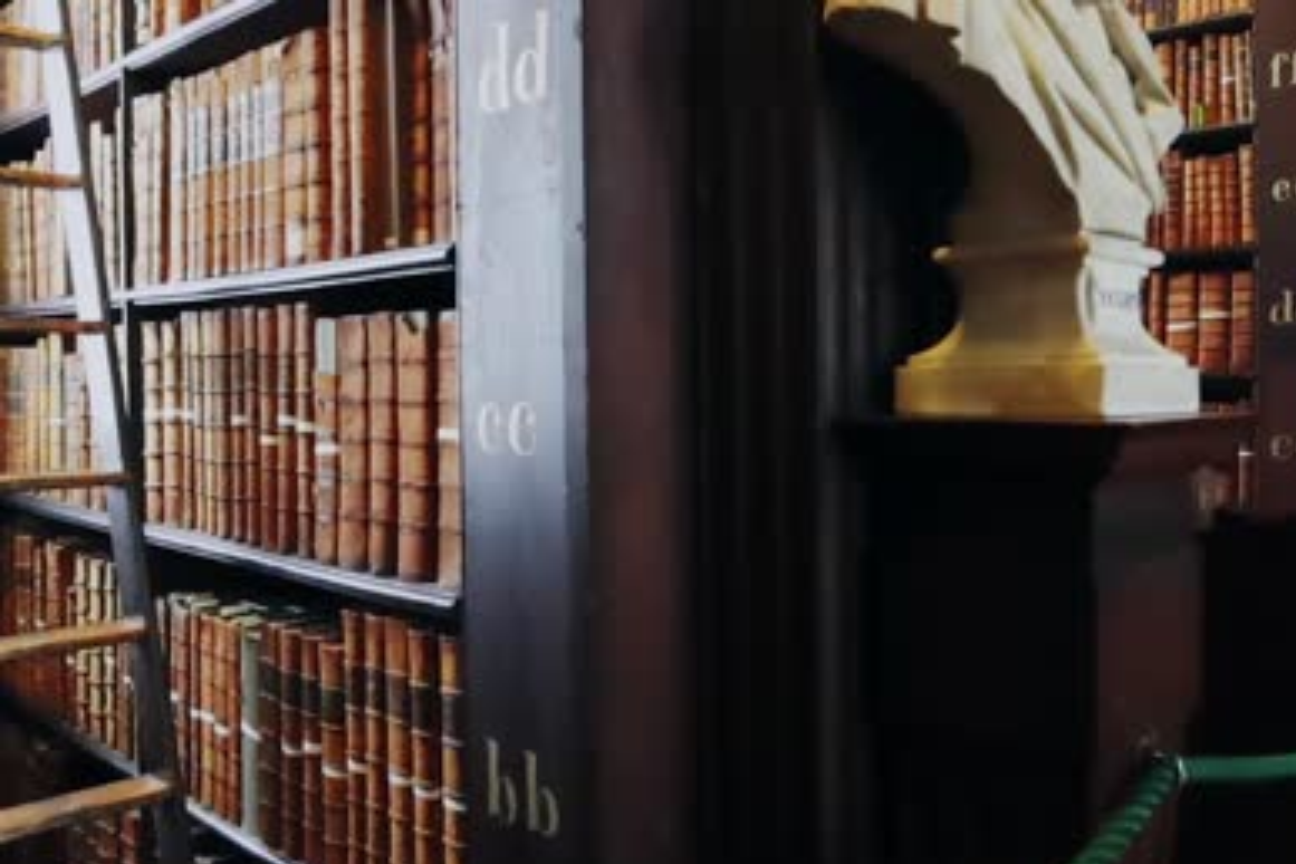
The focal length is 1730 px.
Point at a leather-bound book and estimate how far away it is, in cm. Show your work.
Position in the image: (450, 450)
Edge pixels: (447, 313), (450, 587)
Apparent size = √((450 - 447)² + (587 - 313)²) = 274 px
Actual size ≈ 31.2 cm
Distance from the camera = focal length · actual size / apparent size = 1730 · 31.2 / 274 = 197.0 cm
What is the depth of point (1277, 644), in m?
1.912
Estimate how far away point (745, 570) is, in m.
1.627
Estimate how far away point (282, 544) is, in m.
2.275
